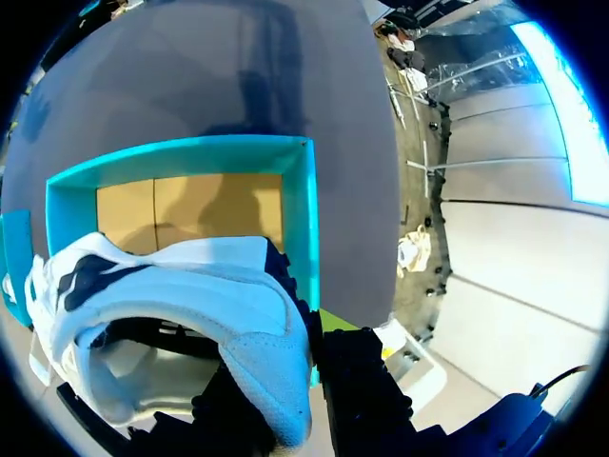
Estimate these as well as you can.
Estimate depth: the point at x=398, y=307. Roughly 142.5 centimeters.
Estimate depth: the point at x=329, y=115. Roughly 31.7 centimeters.
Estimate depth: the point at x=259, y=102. Roughly 28.2 centimeters.
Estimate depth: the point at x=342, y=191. Roughly 34.0 centimeters.
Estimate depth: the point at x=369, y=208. Roughly 35.9 centimeters.
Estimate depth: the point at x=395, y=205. Roughly 37.4 centimeters.
